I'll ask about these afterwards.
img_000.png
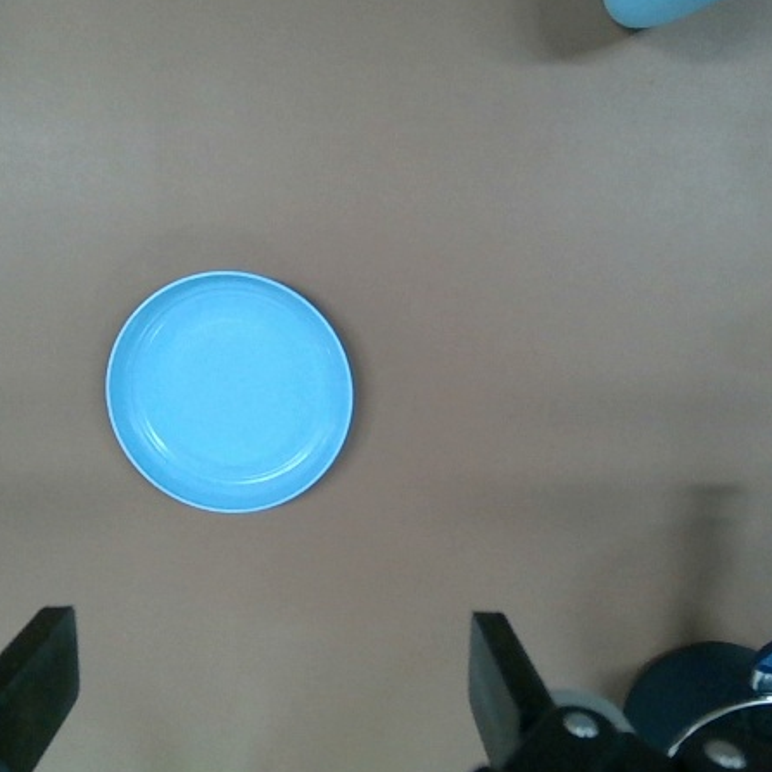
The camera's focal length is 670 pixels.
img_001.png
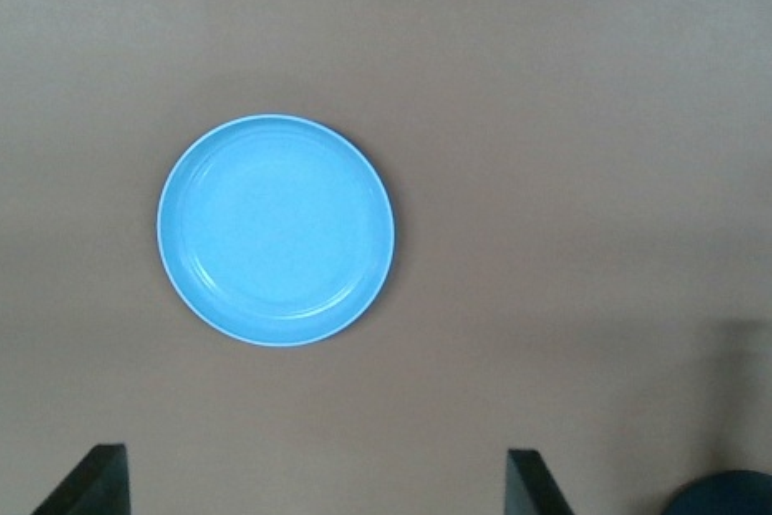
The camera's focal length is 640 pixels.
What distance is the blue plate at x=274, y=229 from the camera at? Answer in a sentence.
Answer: That's 21.8 inches.
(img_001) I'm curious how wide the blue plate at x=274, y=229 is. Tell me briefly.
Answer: Something like 7.9 inches.
